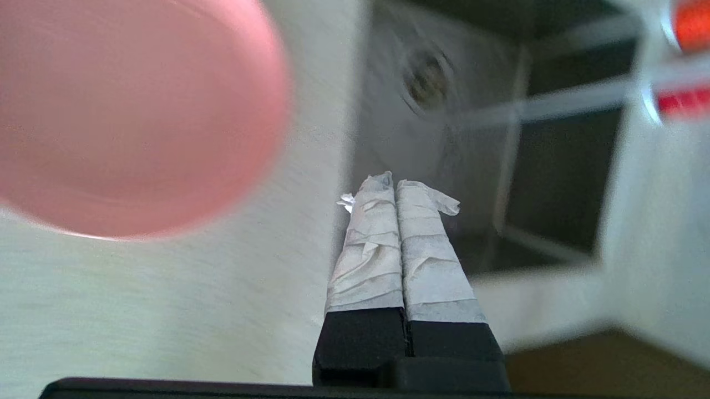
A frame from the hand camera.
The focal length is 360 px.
Find the distance between the sink at [554, 167] and the camera. I need it in centimeters.

65.1 cm

Find the distance between the surface at [49, 141] and the camera. I need it in centimeters.

21.9 cm

Find the distance between the pink plate at [128, 111] and the camera. I need it in centimeters.

24.1 cm

Find the distance between the surface at [492, 151] and the camera. I need it in centimeters.

71.7 cm

Find the distance between the surface at [218, 74] and the camera. I need it in centimeters.

26.2 cm

Find the distance between the surface at [325, 82] and the camera. I need it in centimeters.

31.3 cm

Distance from camera to the surface at [534, 60] minus distance to the surface at [99, 309]: what is it, in centimeters?

43.0 cm

